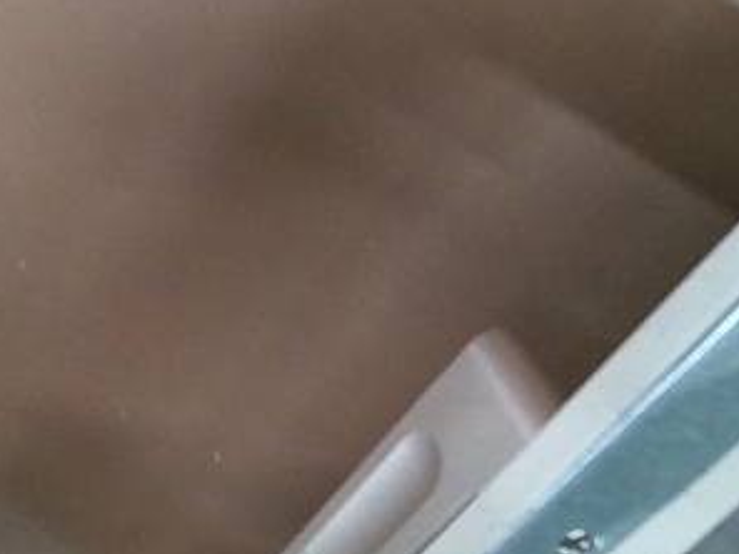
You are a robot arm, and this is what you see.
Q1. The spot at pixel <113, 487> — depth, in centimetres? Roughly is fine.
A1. Around 22 cm.

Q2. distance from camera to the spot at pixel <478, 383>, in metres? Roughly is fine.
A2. Around 0.17 m.

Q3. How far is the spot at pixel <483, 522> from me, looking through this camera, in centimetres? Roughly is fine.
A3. Around 13 cm.

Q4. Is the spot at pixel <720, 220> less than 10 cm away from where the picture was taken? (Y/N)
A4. N.

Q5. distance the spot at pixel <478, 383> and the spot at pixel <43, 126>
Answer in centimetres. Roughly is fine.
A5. Around 9 cm.

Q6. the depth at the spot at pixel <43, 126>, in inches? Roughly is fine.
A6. Around 7 in.

